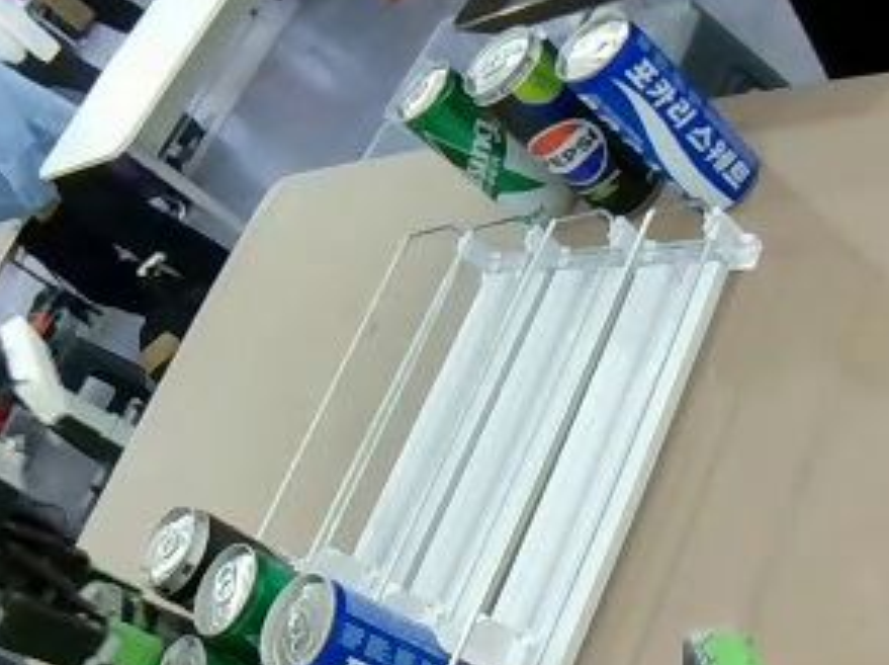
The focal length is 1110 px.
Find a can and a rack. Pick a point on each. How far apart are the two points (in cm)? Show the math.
Can: at (617, 65), depth: about 57.9 cm
Rack: at (490, 490), depth: about 66.2 cm
Offset in the image plane: about 24.5 cm
Depth offset = 66.2 - 57.9 = 8.3 cm
Total distance = sqrt(offset in the image plane^2 + depth offset^2) = sqrt(24.5^2 + 8.3^2) = 25.9 cm
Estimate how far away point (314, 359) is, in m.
0.93
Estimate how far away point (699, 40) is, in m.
1.52
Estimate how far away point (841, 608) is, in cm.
45.7
